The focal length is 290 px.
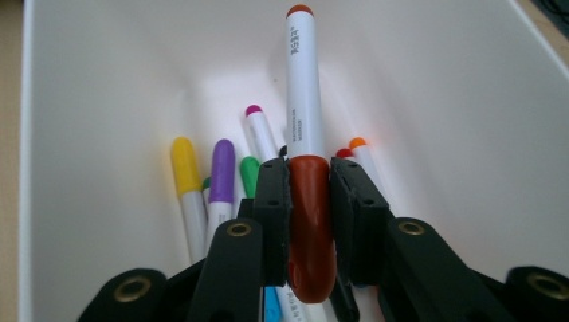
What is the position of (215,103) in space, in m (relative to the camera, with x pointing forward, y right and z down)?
(0.251, -0.059, -0.049)

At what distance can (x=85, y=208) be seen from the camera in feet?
0.318

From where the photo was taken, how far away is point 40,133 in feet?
0.277

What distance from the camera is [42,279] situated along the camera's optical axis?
7.1cm

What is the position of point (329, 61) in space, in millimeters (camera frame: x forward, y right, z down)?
(260, 41, -89)

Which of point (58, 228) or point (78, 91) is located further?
point (78, 91)

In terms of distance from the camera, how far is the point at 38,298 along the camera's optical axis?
6.8 cm

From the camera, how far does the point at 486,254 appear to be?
0.168 m

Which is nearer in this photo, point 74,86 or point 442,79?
point 74,86

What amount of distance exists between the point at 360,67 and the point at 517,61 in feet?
0.409

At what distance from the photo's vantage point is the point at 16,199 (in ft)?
0.707

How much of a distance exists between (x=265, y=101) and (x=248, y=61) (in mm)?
38

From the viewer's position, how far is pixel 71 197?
0.299 ft

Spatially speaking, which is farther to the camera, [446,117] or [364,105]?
[364,105]

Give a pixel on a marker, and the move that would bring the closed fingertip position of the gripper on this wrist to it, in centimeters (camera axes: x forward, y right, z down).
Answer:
(305, 134), offset (-1.3, -0.2, -1.5)

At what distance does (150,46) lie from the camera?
204 mm

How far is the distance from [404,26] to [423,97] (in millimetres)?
47
